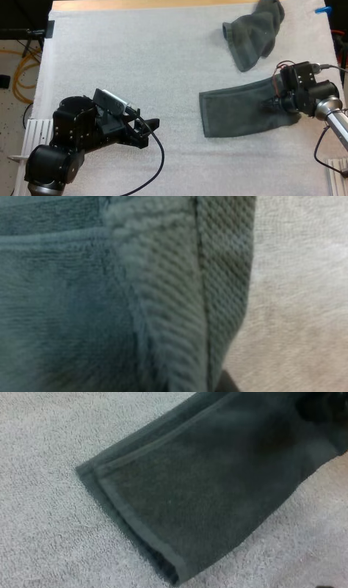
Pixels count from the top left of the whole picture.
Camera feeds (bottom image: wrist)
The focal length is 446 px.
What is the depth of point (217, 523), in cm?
42.7
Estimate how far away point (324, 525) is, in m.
0.487
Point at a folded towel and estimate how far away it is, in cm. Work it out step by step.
Pixel: (216, 481)
Edge pixels: (186, 400), (270, 514)
Size in the image = √((270 − 186)² + (514 − 400)²) = 142 px
True size ≈ 14.8 cm
Depth = focal length × true size ÷ size in the image = 446 × 14.8 ÷ 142 = 46.5 cm
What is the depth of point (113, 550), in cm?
37.6
